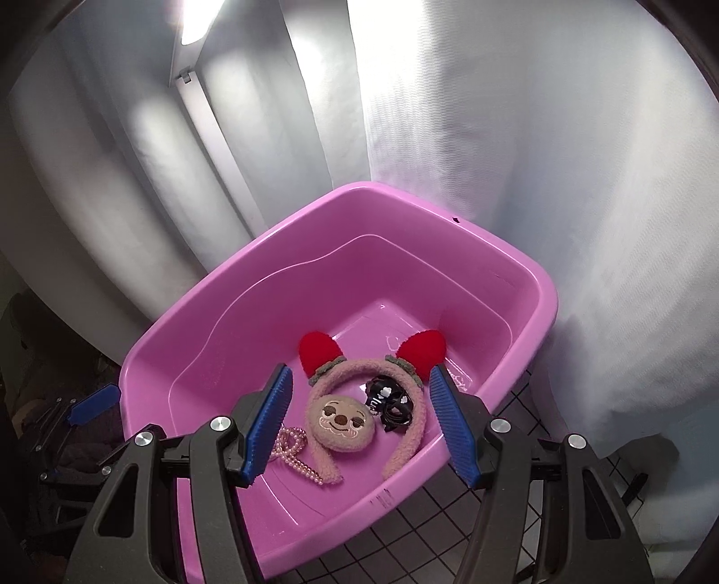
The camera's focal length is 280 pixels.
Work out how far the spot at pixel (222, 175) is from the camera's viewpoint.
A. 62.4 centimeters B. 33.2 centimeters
B. 33.2 centimeters

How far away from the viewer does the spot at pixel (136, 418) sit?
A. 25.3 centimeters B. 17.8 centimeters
B. 17.8 centimeters

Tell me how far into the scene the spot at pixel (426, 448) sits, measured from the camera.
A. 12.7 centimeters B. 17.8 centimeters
A. 12.7 centimeters

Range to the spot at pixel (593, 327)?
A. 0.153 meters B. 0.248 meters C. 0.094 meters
A. 0.153 meters

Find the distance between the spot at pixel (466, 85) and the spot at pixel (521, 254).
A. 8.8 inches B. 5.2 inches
B. 5.2 inches

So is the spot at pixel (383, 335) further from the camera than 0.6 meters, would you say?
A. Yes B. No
B. No

